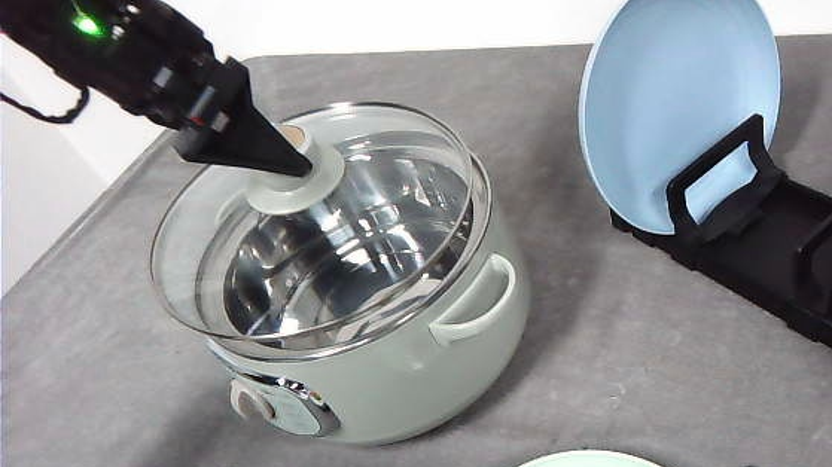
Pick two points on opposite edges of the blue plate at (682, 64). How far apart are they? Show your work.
Actual size ≈ 19.0 cm
Opposite edges: (590, 173), (761, 12)
Size in the image = sqrt((761 - 590)^2 + (173 - 12)^2) = 235 px
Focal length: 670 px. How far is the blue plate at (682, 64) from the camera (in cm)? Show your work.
Depth = focal length * actual size / size in the image = 670 * 19.0 / 235 = 54.2 cm
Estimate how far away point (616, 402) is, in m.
0.507
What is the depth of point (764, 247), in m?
0.546
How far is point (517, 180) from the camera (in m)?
0.696
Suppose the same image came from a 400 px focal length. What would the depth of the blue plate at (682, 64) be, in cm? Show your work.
Depth = focal length * actual size / size in the image = 400 * 19.0 / 235 = 32.3 cm
